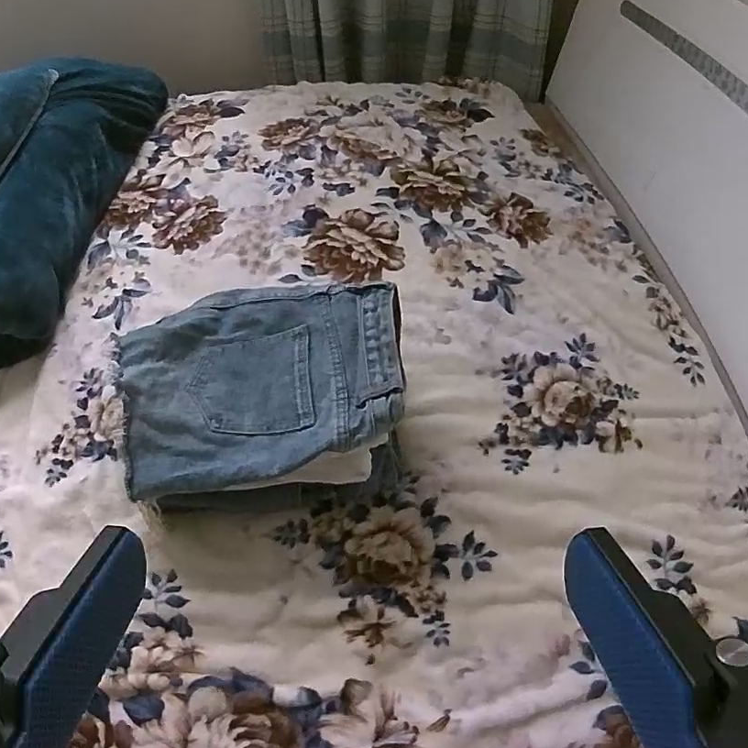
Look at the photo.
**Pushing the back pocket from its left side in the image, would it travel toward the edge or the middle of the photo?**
the middle

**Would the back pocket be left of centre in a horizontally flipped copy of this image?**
no

